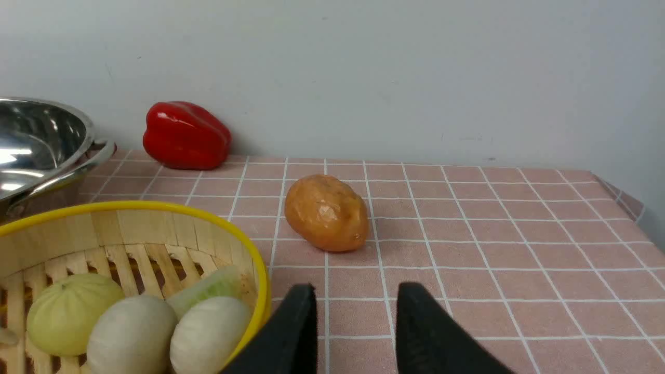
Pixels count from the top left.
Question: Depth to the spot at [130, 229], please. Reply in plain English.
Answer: The photo places the spot at [130, 229] at a depth of 37.5 centimeters.

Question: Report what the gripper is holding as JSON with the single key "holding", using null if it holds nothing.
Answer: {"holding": null}

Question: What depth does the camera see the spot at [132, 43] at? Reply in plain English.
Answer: From the lens, the spot at [132, 43] is about 53.1 centimeters away.

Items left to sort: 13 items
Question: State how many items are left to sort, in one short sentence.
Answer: There are 13 items left to sort.

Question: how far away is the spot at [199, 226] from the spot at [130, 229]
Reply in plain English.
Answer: The spot at [130, 229] and the spot at [199, 226] sit about 6.1 centimeters from each other.

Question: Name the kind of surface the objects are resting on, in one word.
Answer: Tiles

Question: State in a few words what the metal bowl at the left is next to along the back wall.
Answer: A red bell pepper

